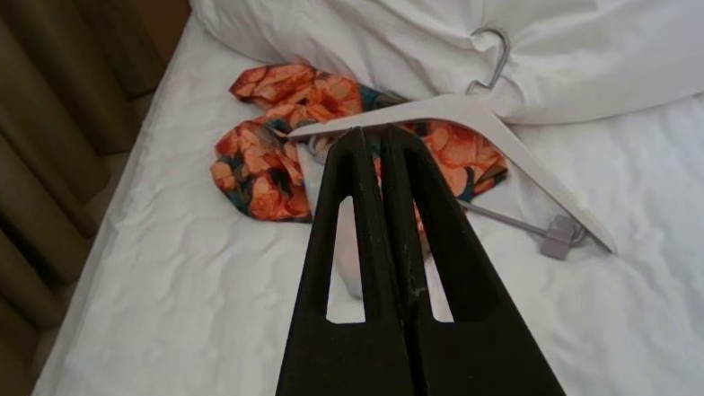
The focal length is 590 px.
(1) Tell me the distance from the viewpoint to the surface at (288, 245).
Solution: Around 747 mm.
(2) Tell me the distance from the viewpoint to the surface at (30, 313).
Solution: Around 1413 mm.
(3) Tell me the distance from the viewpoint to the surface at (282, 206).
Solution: Around 771 mm.
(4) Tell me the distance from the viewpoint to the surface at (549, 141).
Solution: Around 792 mm.
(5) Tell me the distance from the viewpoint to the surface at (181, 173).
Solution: Around 865 mm.
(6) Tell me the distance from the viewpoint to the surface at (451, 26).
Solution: Around 763 mm.
